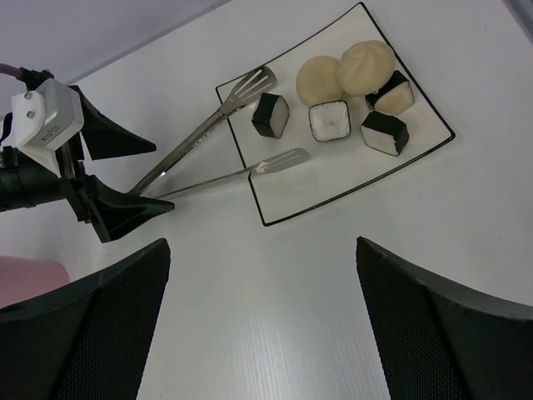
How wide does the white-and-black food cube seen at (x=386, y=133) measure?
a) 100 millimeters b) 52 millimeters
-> b)
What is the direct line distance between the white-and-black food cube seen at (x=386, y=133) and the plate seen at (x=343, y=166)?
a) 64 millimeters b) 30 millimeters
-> a)
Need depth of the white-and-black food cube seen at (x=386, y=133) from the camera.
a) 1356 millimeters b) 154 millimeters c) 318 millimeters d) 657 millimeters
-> c)
